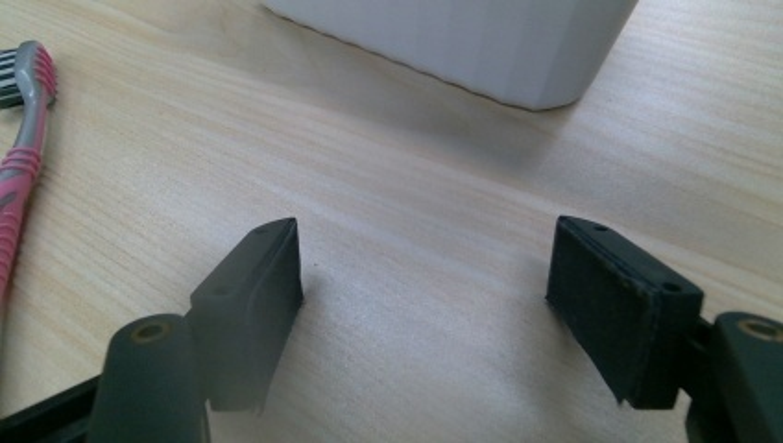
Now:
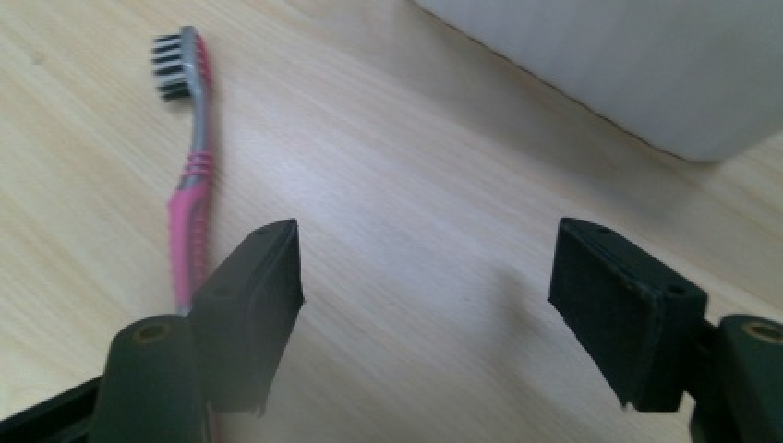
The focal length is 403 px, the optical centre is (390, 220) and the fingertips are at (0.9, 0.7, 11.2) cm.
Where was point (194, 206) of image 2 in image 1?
[4, 199]
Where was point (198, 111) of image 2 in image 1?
[28, 111]
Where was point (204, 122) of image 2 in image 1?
[33, 121]
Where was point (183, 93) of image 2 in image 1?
[18, 101]
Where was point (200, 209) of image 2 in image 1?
[13, 204]
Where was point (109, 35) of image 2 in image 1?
out of view
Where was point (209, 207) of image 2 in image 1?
[30, 205]
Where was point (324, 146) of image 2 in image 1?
[171, 138]
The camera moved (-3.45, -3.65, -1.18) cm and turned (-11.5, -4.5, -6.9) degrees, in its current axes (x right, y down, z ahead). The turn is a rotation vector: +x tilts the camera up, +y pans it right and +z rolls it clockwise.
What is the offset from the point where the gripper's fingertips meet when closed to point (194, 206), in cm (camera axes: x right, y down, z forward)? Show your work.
Match in image 1: (4, 199)
Lens distortion: small
Without the rotation = (4, 199) rotated by (11.5, 4.5, 6.9) degrees = (56, 77)
Disparity in x = 56 - 194 = -138 px
Pixels from centre = 56 - 390 = -334 px
Depth = (focal length * move right - pixels from centre * move ahead) / disparity = (403 * (-3.45) - (-334) * (-1.18)) / (-138) = (-1390.35 - 394.12) / (-138) = -1784.47 / (-138) = 12.9 cm
Right of the camera = (x - centre x) * depth / focal length = (194 - 390) * 12.9 / 403 = -6.3 cm
Down from the camera = (y - centre y) * depth / focal length = (206 - 220) * 12.9 / 403 = -0.4 cm
Offset = (right, down, depth) - fingertips = (-6.3, -0.4, 12.9) - (0.9, 0.7, 11.2) = (-7.2, -1.1, 1.7) cm
Would the fingertips close on that exact spot? no
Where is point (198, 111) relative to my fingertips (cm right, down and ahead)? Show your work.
Match in image 1: (28, 111)
Lens distortion: small
Without the rotation = (28, 111) rotated by (11.5, 4.5, 6.9) degrees = (74, -15)
Disparity in y = -15 - 111 = -126 px
Pixels from centre = -15 - 220 = -235 px
Depth = (focal length * move down - pixels from centre * move ahead) / disparity = (403 * (-3.65) - (-235) * (-1.18)) / (-126) = (-1470.95 - 277.3) / (-126) = -1748.25 / (-126) = 13.9 cm
Right of the camera = (x - centre x) * depth / focal length = (198 - 390) * 13.9 / 403 = -6.6 cm
Down from the camera = (y - centre y) * depth / focal length = (111 - 220) * 13.9 / 403 = -3.8 cm
Offset = (right, down, depth) - fingertips = (-6.6, -3.8, 13.9) - (0.9, 0.7, 11.2) = (-7.5, -4.5, 2.7) cm
Would the fingertips close on that exact spot? no
